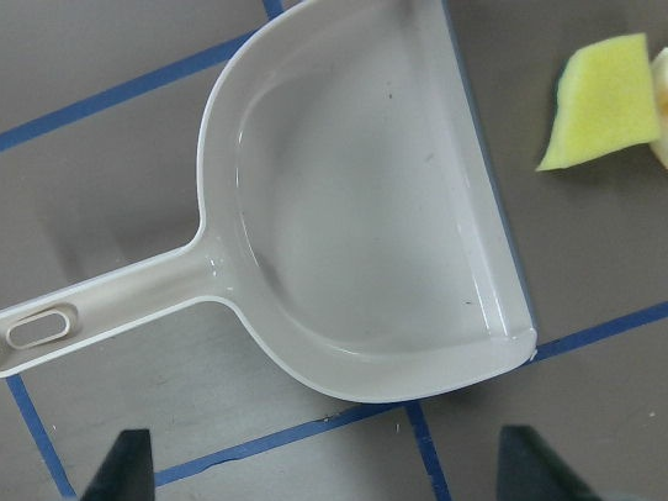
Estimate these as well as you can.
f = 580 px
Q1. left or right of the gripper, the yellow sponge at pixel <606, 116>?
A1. Right

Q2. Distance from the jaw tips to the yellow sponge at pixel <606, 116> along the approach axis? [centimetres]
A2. 18 cm

